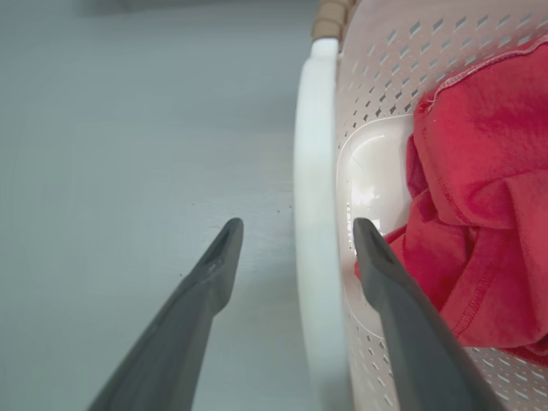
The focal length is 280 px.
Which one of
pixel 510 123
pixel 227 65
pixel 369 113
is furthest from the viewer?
pixel 227 65

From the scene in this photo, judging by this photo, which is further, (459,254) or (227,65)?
(227,65)

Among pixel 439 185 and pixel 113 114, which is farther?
pixel 113 114

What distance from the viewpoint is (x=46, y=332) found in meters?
0.237

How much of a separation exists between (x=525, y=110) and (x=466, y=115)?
2.8cm

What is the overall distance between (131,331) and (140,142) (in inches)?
6.31

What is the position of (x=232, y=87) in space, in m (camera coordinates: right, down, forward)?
(-0.036, -0.104, 0.253)

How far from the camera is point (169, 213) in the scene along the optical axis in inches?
9.60

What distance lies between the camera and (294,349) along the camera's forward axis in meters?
0.222

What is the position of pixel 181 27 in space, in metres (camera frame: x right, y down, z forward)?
(-0.083, -0.161, 0.262)

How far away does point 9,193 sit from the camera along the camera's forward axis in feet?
0.838

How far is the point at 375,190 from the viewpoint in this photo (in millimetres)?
205

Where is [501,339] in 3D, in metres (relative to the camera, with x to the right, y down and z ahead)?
(0.125, 0.074, 0.137)

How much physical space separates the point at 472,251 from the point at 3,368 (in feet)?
1.221

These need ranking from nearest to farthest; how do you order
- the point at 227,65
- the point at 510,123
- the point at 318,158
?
1. the point at 318,158
2. the point at 510,123
3. the point at 227,65

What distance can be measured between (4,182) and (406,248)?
339mm

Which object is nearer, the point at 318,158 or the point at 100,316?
the point at 318,158

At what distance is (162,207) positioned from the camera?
245 millimetres

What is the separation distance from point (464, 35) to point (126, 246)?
27.6 centimetres

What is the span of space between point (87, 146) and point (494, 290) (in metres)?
0.321

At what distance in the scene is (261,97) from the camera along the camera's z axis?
0.250 m

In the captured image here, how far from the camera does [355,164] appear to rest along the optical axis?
0.204 meters

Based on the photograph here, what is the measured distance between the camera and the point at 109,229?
0.245 metres
